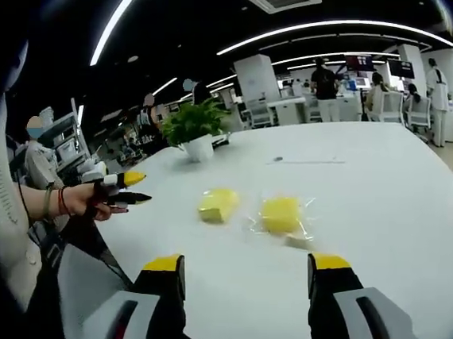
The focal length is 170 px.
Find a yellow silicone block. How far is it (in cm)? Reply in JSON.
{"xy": [218, 203], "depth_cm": 39.6}
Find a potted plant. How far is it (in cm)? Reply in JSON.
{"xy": [189, 129], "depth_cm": 76.4}
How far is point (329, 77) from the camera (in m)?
2.057
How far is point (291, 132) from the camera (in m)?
0.936
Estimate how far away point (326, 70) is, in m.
2.022
